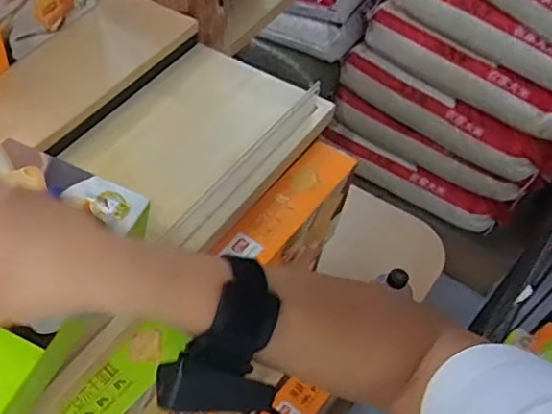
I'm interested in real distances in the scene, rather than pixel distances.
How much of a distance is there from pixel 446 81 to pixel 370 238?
2.168 ft

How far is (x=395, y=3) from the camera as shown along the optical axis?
67.18 inches

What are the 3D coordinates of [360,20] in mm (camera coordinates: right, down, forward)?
(222, -526, 1793)

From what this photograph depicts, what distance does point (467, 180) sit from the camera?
1926 mm

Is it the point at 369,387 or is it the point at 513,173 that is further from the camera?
the point at 513,173

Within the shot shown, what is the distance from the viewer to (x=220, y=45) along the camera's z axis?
832 mm

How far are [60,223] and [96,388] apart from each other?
213mm

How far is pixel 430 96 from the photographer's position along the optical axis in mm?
1803

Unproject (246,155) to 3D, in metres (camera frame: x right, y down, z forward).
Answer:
(-0.036, -0.053, 0.620)

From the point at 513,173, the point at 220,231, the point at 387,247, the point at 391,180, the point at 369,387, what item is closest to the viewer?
the point at 369,387

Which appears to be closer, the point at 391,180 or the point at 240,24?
the point at 240,24

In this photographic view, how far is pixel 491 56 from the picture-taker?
163.1 cm

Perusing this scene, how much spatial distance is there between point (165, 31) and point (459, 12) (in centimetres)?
110.9

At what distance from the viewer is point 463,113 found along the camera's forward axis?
1768 mm

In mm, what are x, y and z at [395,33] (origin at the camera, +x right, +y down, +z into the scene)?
(309, -473, 1748)

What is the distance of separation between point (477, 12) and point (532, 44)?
152 mm

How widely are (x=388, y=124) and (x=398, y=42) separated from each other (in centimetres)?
27.9

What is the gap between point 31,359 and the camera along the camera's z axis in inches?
12.99

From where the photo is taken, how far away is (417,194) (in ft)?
6.51

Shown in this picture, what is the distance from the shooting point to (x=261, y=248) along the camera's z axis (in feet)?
1.94

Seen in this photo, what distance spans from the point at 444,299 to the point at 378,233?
0.67 m

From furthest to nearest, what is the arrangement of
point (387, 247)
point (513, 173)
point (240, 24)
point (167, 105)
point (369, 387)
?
1. point (513, 173)
2. point (387, 247)
3. point (240, 24)
4. point (167, 105)
5. point (369, 387)

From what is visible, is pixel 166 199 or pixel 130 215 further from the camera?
pixel 166 199
